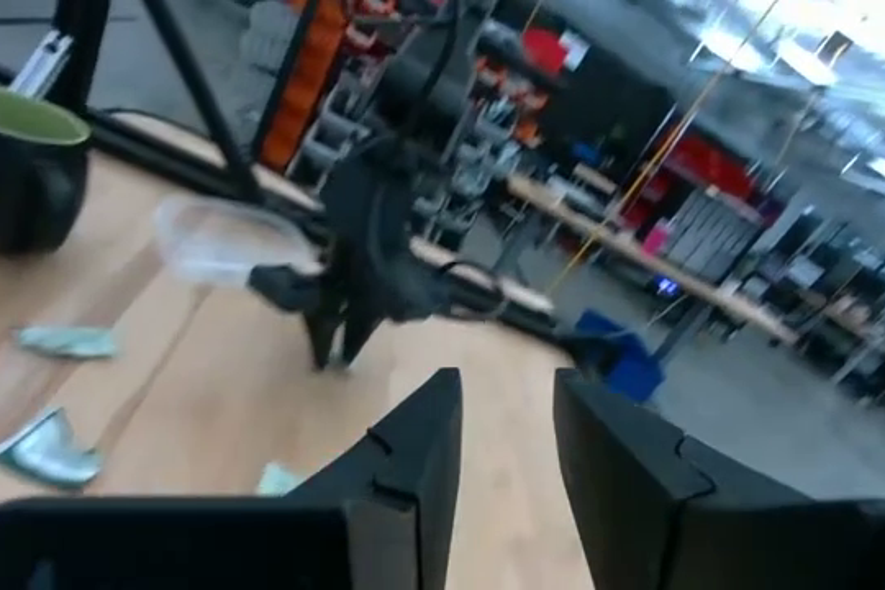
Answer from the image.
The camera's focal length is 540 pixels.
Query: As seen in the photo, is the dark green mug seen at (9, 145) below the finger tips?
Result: no
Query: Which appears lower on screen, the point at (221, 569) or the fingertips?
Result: the point at (221, 569)
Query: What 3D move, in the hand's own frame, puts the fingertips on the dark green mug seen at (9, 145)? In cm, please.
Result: left: 31.3 cm; up: 2.7 cm; forward: 28.0 cm
